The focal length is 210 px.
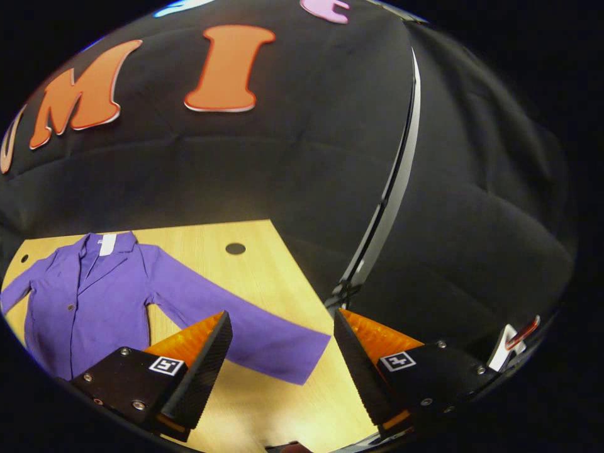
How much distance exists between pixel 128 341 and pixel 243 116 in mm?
563

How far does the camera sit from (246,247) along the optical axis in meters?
0.545

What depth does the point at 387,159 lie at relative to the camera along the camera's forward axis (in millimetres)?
599

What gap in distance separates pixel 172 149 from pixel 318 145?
374 millimetres

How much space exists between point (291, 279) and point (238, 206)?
29.4 cm

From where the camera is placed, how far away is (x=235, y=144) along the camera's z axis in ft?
1.411

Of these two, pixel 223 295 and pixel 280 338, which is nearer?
pixel 280 338

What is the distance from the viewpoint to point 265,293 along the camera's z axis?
0.401 meters

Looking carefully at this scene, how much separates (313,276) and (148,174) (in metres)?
0.754

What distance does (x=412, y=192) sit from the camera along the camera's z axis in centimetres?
59.8

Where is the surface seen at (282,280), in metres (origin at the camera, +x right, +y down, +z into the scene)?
(-0.043, 0.144, 0.451)

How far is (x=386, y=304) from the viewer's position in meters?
0.720

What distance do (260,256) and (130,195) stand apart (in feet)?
1.368

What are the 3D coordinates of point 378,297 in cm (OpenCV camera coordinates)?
(32.8, 32.9, 75.2)

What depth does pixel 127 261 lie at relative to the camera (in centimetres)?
35.2

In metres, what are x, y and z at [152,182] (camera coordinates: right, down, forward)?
(-0.376, -0.135, 0.398)

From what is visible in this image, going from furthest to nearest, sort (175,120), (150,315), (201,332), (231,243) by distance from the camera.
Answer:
1. (231,243)
2. (175,120)
3. (150,315)
4. (201,332)

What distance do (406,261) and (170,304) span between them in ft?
2.337

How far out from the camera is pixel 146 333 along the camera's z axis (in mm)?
211

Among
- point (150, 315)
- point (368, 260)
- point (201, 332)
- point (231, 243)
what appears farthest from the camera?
point (368, 260)

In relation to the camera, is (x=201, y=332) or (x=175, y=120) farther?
(x=175, y=120)

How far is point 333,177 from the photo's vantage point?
0.592 meters

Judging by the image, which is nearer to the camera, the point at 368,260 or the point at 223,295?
the point at 223,295
